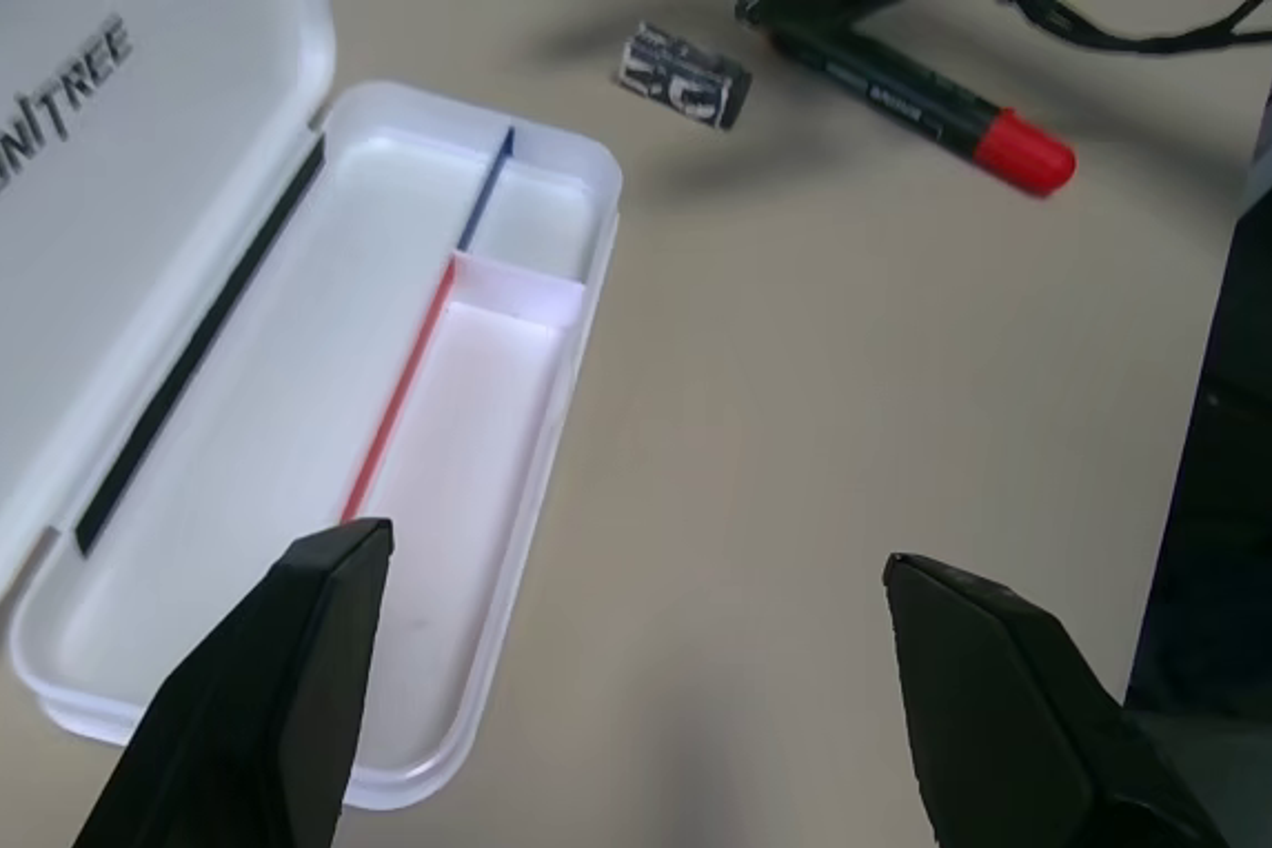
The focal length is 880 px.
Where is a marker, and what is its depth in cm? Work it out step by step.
Position in the image: (988, 134)
Opposite edges: (905, 123), (934, 71)
Apparent size = sqrt((934 - 905)^2 + (123 - 71)^2) = 60 px
True size: about 2.0 cm
Depth = focal length * true size / apparent size = 880 * 2.0 / 60 = 29.3 cm
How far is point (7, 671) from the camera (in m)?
0.166
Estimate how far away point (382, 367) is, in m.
0.217
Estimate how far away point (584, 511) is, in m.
0.205
